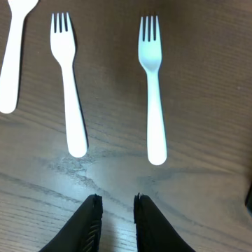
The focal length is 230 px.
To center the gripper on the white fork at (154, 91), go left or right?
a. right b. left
a
